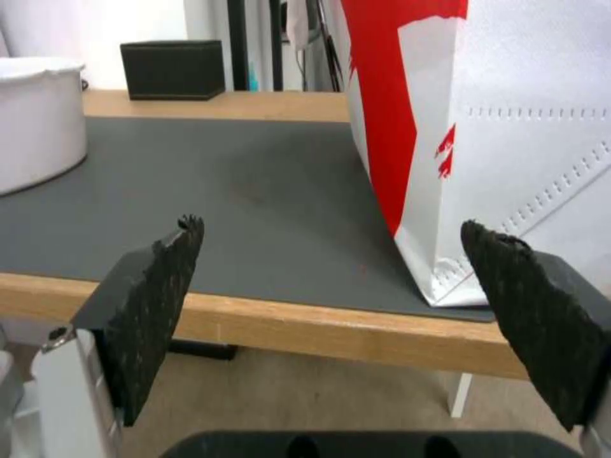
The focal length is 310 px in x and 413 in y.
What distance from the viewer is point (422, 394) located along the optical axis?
41.69 inches

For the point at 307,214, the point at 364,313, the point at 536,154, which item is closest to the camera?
the point at 536,154

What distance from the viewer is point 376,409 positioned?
3.315 feet

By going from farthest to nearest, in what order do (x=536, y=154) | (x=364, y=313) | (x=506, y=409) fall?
(x=506, y=409)
(x=364, y=313)
(x=536, y=154)

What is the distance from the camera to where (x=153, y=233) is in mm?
297

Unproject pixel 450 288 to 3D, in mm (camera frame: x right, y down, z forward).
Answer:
(103, 33, 223)

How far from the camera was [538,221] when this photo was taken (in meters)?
0.202

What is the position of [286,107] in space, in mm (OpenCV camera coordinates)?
(-49, -200, 680)

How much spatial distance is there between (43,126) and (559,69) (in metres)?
0.475

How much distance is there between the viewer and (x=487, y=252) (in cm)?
10.9

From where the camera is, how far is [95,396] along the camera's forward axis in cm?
6.3

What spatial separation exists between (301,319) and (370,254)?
0.082 meters

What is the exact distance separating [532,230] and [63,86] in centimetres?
47.9

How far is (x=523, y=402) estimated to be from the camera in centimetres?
104.3

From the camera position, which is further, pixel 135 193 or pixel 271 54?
pixel 271 54

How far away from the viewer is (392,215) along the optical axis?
0.780 feet

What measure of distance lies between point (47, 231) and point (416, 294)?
0.349 meters

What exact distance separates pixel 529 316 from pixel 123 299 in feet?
0.374

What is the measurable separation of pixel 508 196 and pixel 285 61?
1.749 m

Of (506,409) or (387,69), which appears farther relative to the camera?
(506,409)

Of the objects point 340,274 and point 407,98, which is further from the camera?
point 340,274

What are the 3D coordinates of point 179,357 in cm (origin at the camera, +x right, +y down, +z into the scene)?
(-49.6, 37.3, 117.9)

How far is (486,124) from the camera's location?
0.183 metres
